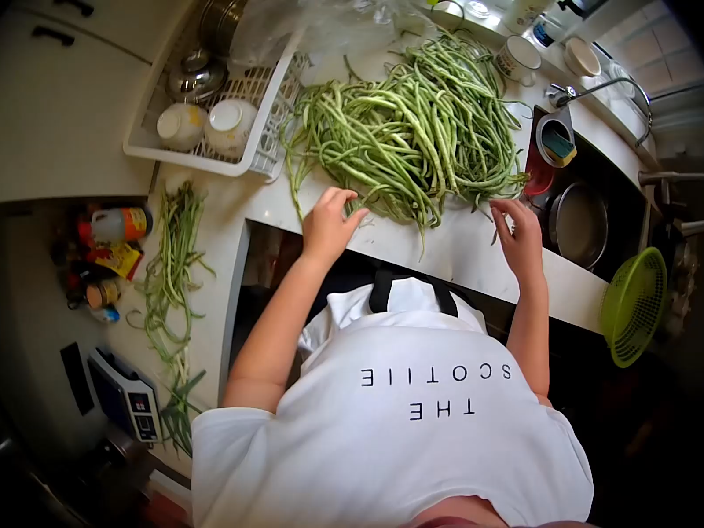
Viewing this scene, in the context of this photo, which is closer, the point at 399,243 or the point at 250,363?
the point at 250,363

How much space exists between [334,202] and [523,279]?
1.028 feet

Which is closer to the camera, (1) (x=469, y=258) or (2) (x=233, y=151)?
(2) (x=233, y=151)

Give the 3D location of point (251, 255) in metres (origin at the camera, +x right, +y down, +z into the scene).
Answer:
(-0.386, -0.034, 0.995)

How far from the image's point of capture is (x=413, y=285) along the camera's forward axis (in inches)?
17.63

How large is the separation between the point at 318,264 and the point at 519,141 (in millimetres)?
512

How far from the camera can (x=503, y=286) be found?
537mm

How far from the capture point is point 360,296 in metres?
0.459

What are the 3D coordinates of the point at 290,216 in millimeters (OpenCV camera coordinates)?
(-127, -98, 542)

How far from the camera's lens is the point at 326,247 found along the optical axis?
40.2cm

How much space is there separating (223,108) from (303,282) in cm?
33.3

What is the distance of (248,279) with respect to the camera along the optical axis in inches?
39.96

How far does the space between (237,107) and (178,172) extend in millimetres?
277

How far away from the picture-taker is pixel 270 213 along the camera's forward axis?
540mm

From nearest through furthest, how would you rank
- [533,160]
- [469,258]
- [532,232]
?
[532,232] → [469,258] → [533,160]

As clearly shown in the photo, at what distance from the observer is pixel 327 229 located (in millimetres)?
401

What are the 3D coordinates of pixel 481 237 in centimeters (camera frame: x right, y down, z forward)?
(27.4, -5.4, 52.2)

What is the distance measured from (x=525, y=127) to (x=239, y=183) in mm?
657

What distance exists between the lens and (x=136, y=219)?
1.618 feet

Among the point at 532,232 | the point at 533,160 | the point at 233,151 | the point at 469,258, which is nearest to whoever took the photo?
the point at 532,232

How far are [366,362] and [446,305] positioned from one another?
0.757ft

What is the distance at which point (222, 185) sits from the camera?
1.747 ft
